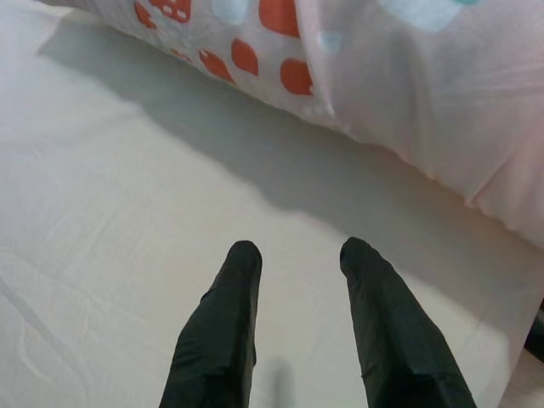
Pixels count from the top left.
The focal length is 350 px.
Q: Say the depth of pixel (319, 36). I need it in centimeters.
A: 17.3 cm
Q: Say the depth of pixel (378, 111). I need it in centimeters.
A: 17.8 cm
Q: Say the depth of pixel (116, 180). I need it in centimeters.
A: 30.1 cm
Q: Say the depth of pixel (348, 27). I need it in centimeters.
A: 16.3 cm
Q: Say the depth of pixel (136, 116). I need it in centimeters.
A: 32.3 cm
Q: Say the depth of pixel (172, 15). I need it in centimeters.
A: 22.8 cm
